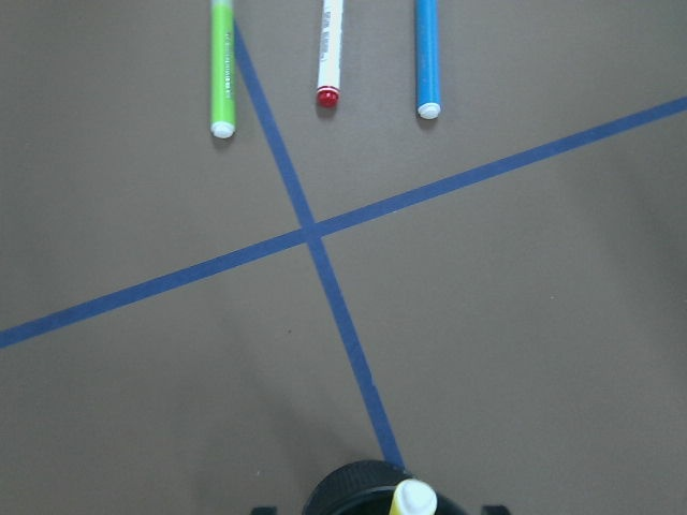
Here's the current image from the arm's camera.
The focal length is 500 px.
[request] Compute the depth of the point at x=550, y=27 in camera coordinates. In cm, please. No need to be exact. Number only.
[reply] 38
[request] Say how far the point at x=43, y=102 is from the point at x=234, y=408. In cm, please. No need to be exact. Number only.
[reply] 25
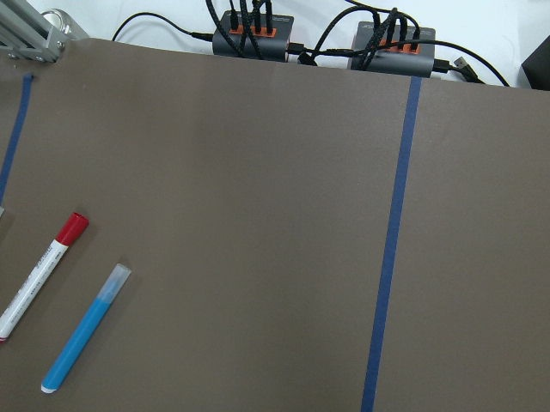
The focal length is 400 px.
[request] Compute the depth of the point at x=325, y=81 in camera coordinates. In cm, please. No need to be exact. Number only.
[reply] 40
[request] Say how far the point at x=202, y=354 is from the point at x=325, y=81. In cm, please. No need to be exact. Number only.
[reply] 29
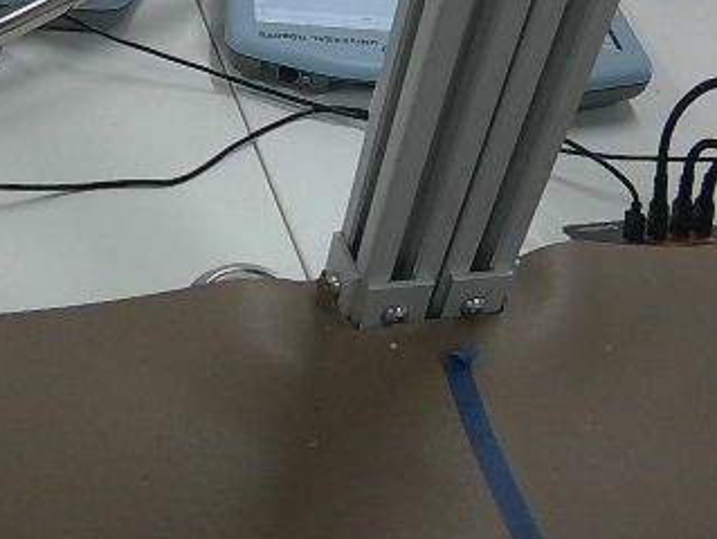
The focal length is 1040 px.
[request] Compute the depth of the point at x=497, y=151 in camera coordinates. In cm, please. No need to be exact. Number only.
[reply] 35
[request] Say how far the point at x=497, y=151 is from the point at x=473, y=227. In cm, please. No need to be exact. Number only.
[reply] 3
